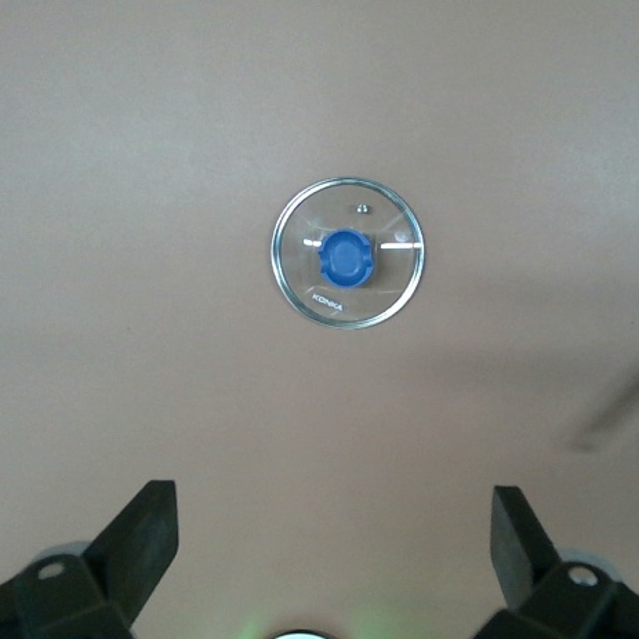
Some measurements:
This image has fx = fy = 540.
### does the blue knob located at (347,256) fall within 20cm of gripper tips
nope

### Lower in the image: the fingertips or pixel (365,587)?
pixel (365,587)

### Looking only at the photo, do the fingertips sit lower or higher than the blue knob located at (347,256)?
lower

